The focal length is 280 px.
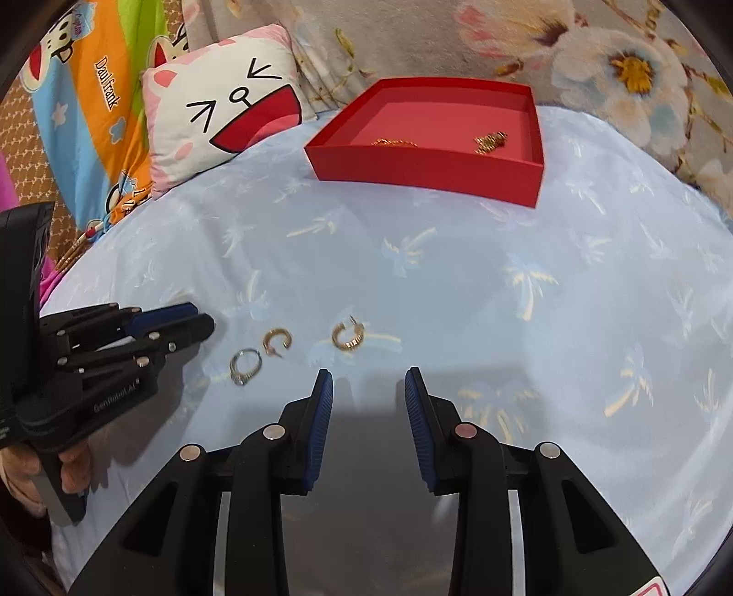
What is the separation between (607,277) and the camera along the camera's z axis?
15.6cm

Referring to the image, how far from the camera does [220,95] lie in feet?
1.19

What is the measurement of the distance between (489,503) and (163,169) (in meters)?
0.64

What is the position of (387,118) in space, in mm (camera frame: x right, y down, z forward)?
(29, -286, 358)

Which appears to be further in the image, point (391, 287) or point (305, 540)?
point (391, 287)

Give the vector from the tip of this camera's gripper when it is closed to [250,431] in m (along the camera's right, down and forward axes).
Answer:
(-0.063, 0.028, 0.001)

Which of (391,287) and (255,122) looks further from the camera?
(255,122)

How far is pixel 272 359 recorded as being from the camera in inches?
6.21

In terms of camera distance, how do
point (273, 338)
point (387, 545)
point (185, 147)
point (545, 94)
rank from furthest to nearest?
point (185, 147), point (545, 94), point (273, 338), point (387, 545)

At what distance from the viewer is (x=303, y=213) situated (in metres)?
0.26

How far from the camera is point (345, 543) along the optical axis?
91 mm

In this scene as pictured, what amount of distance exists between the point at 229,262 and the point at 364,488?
0.681 feet

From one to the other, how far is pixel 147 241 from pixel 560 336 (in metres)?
0.46

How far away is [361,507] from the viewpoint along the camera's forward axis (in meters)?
0.10

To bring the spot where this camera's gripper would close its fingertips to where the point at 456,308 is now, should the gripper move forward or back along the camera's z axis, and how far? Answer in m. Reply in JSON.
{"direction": "forward", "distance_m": 0.034}

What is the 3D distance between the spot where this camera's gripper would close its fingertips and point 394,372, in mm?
19

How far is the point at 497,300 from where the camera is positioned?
0.532 ft

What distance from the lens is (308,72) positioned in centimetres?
46.8

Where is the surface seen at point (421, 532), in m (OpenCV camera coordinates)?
(0.022, 0.094, 0.091)

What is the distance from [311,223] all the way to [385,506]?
8.80 inches

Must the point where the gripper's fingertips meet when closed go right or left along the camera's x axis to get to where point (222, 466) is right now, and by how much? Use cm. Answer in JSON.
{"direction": "left", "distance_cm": 4.3}

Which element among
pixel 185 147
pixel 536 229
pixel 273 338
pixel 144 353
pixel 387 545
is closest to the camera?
pixel 387 545

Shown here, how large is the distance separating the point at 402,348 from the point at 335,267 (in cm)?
8.2

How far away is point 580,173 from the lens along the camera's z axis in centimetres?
22.3

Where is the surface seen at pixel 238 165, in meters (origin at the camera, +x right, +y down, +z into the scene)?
(-0.224, -0.247, 0.409)

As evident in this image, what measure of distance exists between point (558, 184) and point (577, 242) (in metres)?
0.09

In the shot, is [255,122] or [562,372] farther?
[255,122]
